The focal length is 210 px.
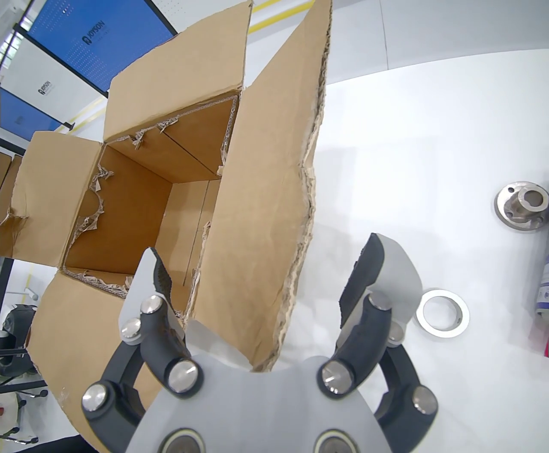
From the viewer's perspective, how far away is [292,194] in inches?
4.39

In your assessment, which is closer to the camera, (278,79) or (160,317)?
(160,317)

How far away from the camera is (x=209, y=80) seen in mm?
236

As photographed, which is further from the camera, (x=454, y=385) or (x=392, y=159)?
(x=392, y=159)

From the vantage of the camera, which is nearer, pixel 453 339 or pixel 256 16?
pixel 453 339

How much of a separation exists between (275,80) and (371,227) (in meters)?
0.211

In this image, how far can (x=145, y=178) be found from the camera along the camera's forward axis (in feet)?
1.393

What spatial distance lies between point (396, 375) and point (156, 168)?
0.476m

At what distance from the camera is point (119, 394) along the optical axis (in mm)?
63

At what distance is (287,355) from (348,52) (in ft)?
5.018

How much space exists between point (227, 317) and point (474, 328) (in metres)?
0.255

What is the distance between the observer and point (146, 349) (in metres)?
0.068

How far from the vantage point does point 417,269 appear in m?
0.238

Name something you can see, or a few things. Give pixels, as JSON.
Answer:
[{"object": "flanged hub", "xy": [520, 209]}, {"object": "metal ring", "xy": [443, 315]}]

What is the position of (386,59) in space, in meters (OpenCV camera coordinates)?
(0.624, -0.887, 1.004)

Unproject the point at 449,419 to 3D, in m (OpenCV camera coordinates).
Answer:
(0.186, 0.195, 0.189)

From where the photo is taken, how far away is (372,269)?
0.082m

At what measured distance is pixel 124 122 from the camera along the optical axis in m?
0.318
